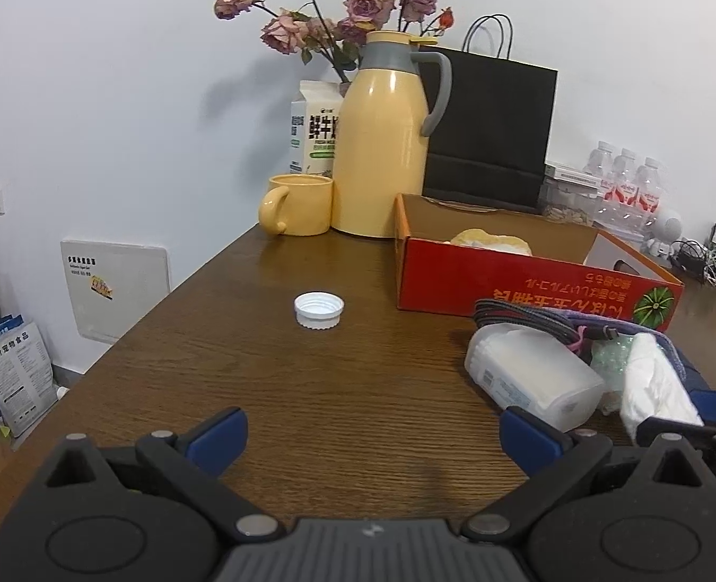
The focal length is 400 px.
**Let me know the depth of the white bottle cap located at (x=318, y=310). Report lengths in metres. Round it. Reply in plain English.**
Seen from the camera, the white bottle cap located at (x=318, y=310) lies at a depth of 0.33 m.

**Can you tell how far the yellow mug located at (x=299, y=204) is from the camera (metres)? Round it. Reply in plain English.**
The yellow mug located at (x=299, y=204) has a depth from the camera of 0.54 m.

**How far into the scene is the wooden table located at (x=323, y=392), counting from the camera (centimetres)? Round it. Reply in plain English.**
The wooden table located at (x=323, y=392) has a depth from the camera of 26 cm.

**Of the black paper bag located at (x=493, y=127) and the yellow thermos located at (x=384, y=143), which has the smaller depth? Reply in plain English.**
Of the black paper bag located at (x=493, y=127) and the yellow thermos located at (x=384, y=143), the camera is closer to the yellow thermos.

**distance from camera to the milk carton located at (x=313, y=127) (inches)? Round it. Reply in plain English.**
Measured from the camera, the milk carton located at (x=313, y=127) is 24 in away.

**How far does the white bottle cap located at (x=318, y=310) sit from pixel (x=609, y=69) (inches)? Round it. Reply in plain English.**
The distance of pixel (x=609, y=69) from the white bottle cap located at (x=318, y=310) is about 32 in.

